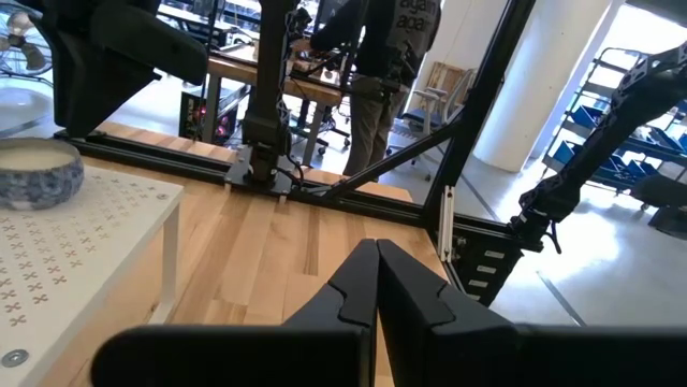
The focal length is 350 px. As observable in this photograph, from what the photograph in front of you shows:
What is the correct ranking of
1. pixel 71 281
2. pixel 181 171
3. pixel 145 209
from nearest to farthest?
pixel 71 281 < pixel 145 209 < pixel 181 171

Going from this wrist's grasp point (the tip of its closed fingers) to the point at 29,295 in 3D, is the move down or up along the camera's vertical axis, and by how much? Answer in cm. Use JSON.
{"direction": "down", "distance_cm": 4.1}

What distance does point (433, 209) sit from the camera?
2.451 feet

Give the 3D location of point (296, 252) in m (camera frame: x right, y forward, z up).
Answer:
(-0.080, 0.572, -0.091)

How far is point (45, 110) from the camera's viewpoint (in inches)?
113.65

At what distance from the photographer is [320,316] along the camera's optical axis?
6.1 cm

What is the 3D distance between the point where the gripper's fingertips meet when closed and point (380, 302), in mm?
21

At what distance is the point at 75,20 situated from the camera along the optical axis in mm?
248

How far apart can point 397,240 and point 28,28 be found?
14.435 ft

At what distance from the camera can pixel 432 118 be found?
144.39 inches

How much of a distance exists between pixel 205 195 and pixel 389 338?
629 millimetres

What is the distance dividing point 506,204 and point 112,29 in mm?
3782

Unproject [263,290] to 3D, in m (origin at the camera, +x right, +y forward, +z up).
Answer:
(-0.113, 0.479, -0.129)

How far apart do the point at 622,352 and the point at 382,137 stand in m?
2.62

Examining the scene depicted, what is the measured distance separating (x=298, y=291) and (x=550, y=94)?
456.6 cm

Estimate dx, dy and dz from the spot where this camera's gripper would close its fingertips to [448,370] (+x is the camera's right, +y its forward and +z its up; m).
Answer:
(0.005, -0.058, -0.007)

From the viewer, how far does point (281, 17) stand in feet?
1.73

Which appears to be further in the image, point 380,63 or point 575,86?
point 575,86

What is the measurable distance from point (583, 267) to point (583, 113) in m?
2.66

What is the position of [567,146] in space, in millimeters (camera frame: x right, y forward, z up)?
(2942, 4578, 664)

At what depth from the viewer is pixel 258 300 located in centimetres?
46.1

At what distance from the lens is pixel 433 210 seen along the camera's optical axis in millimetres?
748

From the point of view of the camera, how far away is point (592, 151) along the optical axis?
0.65 metres

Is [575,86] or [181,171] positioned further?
[575,86]

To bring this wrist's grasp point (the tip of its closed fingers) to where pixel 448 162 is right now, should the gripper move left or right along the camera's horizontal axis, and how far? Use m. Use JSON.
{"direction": "right", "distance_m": 0.198}

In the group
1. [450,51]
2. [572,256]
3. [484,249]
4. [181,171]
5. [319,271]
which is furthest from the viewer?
[450,51]
